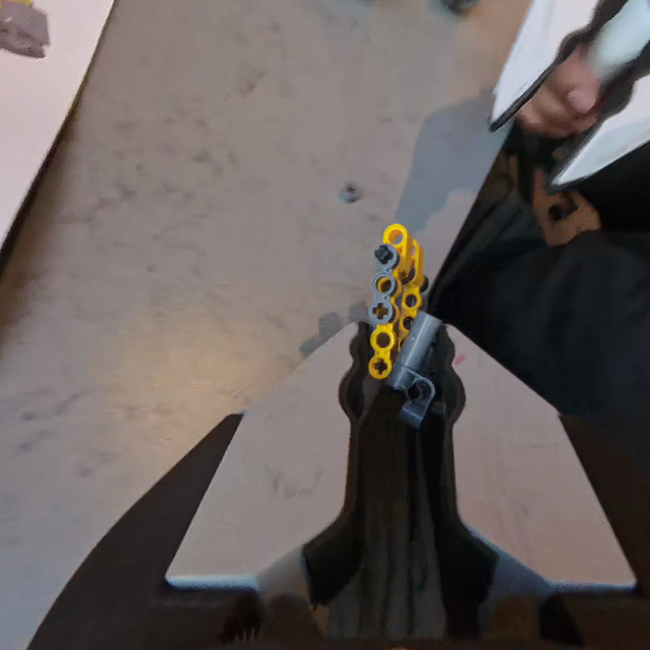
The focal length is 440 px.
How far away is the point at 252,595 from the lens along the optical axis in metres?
0.062

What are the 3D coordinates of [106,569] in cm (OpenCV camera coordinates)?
(-3.1, 3.6, 6.8)

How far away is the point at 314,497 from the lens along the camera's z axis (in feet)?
0.244

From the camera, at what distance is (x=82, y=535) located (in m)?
0.121

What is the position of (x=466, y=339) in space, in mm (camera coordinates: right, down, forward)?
(40, 5, 115)

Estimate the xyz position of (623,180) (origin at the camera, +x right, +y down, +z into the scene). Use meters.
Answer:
(0.228, -0.108, 0.310)

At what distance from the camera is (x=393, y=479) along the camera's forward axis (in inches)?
9.04

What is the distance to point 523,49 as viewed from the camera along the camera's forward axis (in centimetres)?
15.8

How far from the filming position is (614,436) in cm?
16.8

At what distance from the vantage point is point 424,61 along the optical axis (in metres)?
0.263

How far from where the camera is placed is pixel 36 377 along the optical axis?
0.434 ft

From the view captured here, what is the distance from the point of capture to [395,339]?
13.0 cm
